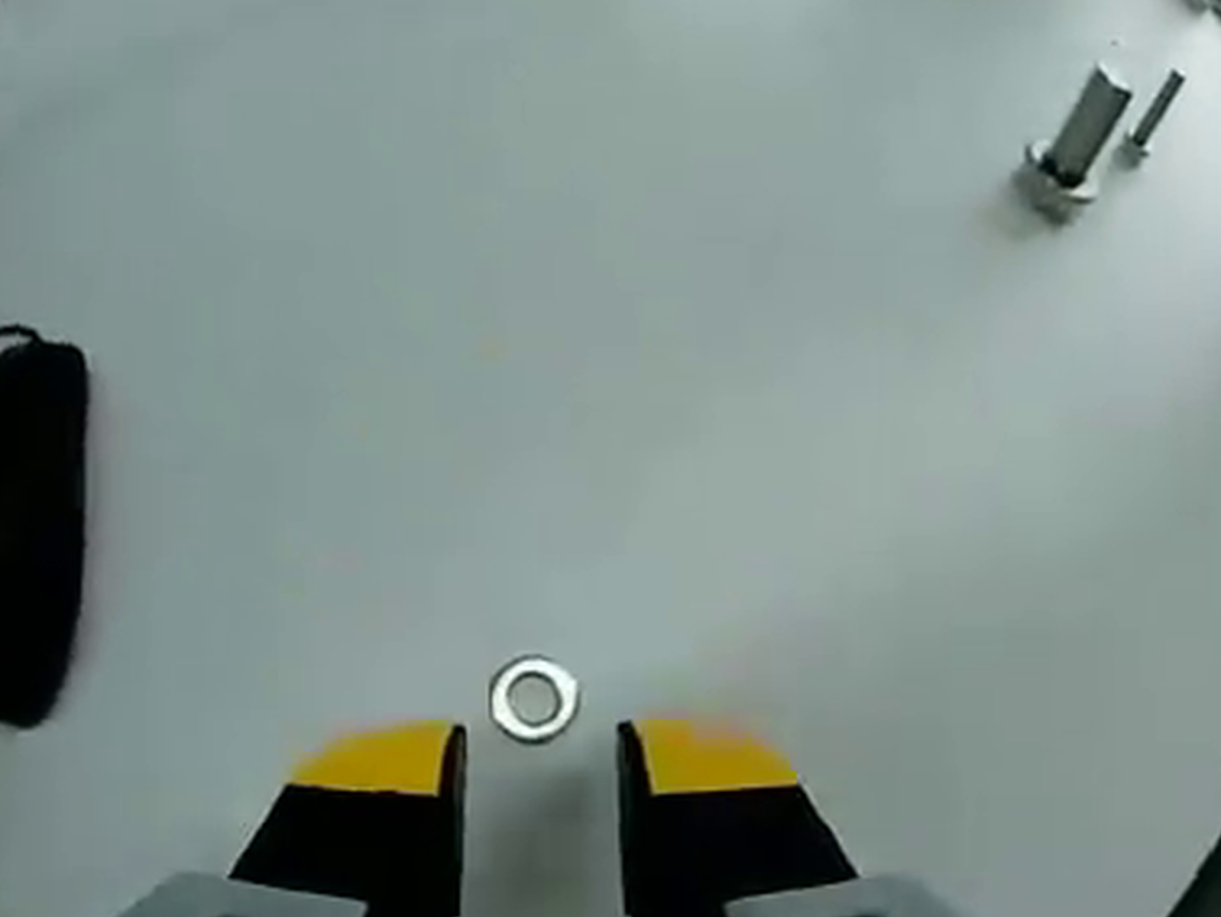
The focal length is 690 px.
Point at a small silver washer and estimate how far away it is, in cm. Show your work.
Position in the image: (532, 698)
Opposite edges: (490, 699), (578, 699)
Size in the image = 578 − 490 = 88 px
Physical size ≈ 1.9 cm
Distance = focal length × physical size / size in the image = 690 × 1.9 / 88 = 14.9 cm
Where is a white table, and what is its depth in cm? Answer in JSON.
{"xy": [584, 215], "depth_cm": 20.9}
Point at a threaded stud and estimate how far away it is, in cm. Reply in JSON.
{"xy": [1080, 144], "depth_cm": 18.3}
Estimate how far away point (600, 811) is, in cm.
13.2
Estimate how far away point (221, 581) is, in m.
0.16
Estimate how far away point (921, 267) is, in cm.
19.8
